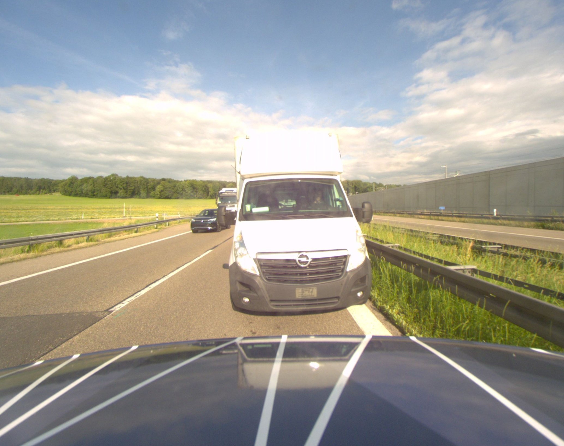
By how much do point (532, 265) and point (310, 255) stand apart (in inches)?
148

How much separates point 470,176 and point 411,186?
46.9ft

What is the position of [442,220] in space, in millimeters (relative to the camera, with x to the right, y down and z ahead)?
(18110, -310, 27946)

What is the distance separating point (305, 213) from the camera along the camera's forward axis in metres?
4.90

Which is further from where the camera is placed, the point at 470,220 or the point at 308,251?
the point at 470,220

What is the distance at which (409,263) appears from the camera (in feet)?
14.9

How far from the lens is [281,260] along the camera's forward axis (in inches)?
121

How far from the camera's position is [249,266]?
306 centimetres

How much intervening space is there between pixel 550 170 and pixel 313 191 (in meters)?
30.2

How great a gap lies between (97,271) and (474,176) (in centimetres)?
3883

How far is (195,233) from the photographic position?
17.0m

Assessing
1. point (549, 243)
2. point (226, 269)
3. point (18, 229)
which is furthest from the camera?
point (18, 229)

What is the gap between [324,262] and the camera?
10.2 feet

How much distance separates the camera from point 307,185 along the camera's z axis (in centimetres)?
436

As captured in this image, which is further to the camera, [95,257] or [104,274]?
[95,257]

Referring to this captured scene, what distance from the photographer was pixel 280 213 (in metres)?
4.48

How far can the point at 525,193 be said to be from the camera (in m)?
24.7

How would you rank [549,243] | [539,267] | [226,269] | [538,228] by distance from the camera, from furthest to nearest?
[538,228] > [549,243] > [539,267] > [226,269]

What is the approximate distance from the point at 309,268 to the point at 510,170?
34.0 metres

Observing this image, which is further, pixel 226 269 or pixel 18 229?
pixel 18 229

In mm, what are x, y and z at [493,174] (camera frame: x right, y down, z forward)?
(24539, -5612, 28363)

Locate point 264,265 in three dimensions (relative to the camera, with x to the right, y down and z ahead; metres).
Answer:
(-0.22, 0.52, 3.09)

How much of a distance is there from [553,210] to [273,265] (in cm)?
2568
